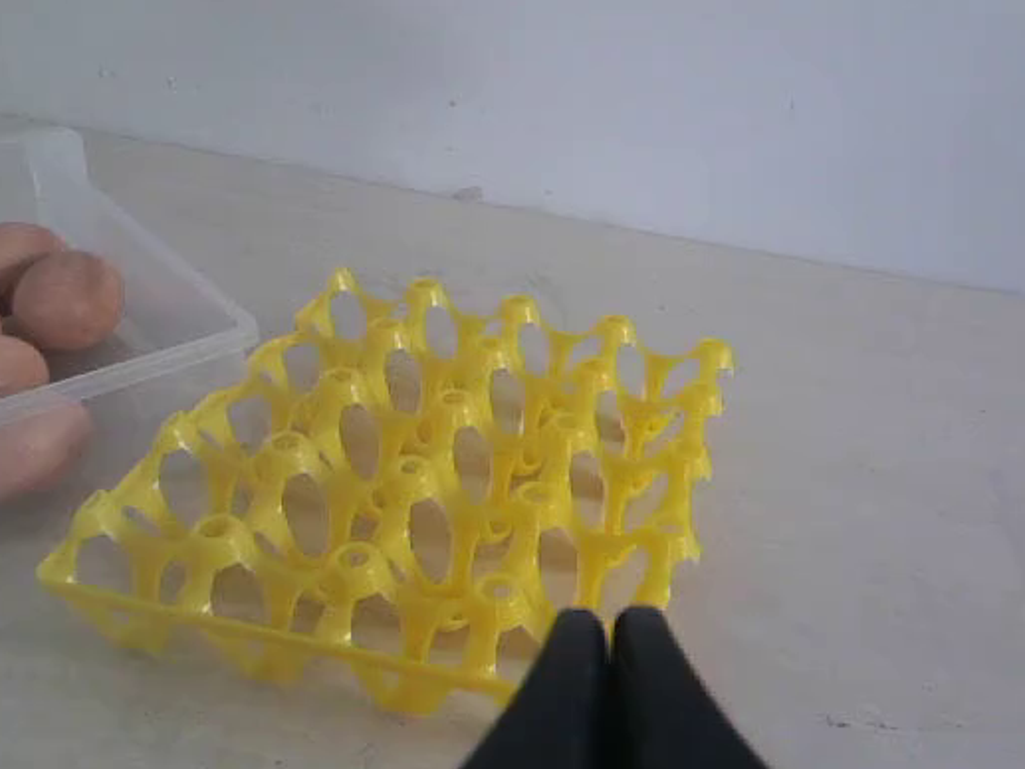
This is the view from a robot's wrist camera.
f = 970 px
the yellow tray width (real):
211 millimetres
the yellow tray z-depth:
327 millimetres
